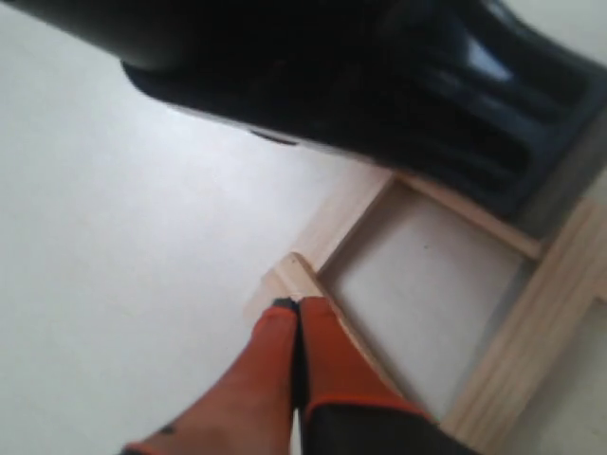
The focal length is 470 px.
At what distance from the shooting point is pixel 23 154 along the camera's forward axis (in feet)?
0.85

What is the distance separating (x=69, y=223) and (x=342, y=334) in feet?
0.63

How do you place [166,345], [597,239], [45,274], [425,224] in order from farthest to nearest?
1. [45,274]
2. [166,345]
3. [425,224]
4. [597,239]

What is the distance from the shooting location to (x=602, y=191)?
16.5 cm

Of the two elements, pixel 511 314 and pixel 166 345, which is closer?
pixel 511 314

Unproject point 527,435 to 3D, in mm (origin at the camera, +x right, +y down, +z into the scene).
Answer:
(74, 75, 155)

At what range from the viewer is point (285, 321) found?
3.94 inches

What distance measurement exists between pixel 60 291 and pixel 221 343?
0.09m

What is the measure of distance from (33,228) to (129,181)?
6.1cm

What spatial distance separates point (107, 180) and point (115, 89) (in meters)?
0.05

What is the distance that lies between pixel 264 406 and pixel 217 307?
13.7 cm

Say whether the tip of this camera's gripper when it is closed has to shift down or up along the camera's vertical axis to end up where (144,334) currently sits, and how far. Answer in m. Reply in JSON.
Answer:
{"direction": "down", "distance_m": 0.025}

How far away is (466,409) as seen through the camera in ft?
0.52

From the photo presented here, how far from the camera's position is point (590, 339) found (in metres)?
0.16

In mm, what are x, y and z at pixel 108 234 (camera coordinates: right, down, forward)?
(-95, 13, 230)

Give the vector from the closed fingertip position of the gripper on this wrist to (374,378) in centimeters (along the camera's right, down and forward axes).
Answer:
(1.3, -0.3, -4.0)

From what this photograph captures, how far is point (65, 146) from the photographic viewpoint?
0.25m

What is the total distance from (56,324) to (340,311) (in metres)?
0.14

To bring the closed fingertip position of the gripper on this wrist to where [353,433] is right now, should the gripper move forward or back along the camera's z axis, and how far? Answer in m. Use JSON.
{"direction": "back", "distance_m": 0.057}

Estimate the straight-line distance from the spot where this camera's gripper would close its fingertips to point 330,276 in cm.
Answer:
7.1

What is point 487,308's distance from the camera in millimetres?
169

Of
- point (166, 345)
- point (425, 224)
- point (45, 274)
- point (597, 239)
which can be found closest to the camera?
point (597, 239)

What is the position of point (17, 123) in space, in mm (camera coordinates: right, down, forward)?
(-161, -47, 266)

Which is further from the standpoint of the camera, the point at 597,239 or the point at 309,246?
the point at 309,246

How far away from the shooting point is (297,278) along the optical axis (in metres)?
0.18

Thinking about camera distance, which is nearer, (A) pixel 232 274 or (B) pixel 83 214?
(A) pixel 232 274

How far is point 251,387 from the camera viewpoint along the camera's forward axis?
76mm
